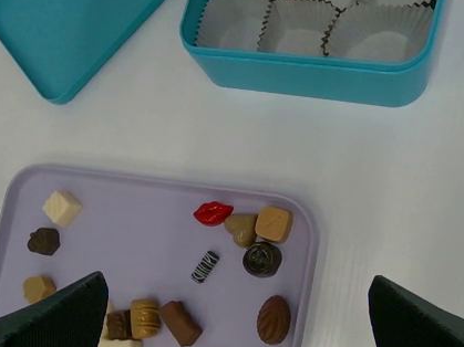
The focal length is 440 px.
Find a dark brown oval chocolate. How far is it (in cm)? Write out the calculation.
Location: (272, 318)
Endpoints: (274, 296), (274, 344)
Span in the image = 344 - 296 = 48 px
True span ≈ 3.5 cm
Distance from the camera = focal length · true span / span in the image = 440 · 3.5 / 48 = 32.1 cm
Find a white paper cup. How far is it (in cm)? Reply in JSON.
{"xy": [373, 33], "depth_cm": 33.7}
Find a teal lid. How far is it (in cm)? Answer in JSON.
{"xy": [61, 20], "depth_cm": 45.1}
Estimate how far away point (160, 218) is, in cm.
37.7
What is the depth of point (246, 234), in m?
0.339
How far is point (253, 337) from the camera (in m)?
0.335
